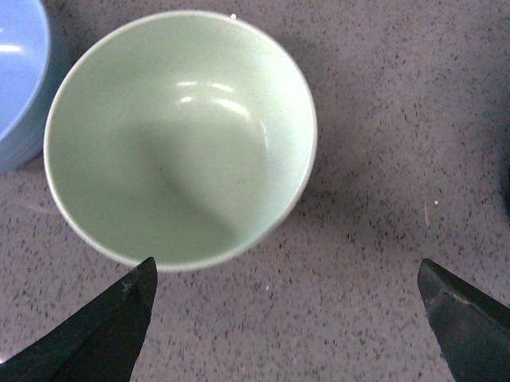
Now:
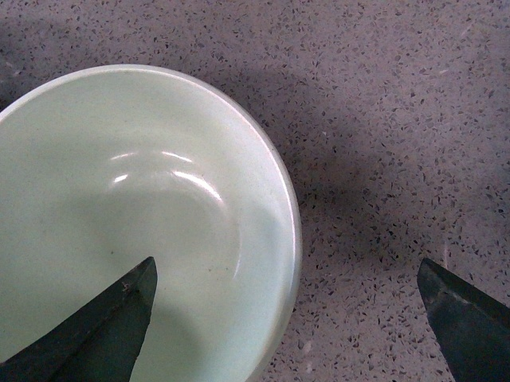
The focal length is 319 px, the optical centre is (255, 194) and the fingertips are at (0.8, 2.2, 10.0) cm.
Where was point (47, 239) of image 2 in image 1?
[112, 151]
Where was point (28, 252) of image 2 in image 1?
[98, 158]
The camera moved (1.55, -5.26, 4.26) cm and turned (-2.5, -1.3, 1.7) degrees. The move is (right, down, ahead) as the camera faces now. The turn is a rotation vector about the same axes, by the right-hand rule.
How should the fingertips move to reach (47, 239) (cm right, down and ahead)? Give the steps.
Match in image 1: (112, 151)
Lens distortion: small
Corrected for the turn = (112, 151) rotated by (2.5, 1.3, -1.7) degrees = (118, 141)
Shift in y = 141 − 239 = -98 px
Pixels from centre = 141 − 194 = -53 px
Depth = (focal length × move down − pixels from centre × move ahead) ÷ shift = (319 × (-5.26) − (-53) × 4.26) ÷ (-98) = (-1677.94 − (-225.78)) ÷ (-98) = -1452.16 ÷ (-98) = 14.8 cm
Right of the camera ≈ -9.8 cm
Down from the camera ≈ 2.1 cm
Offset = (right, down, depth) − fingertips = (-9.8, 2.1, 14.8) − (0.8, 2.2, 10.0) = (-10.6, -0.1, 4.8) cm
Between the fingers? no
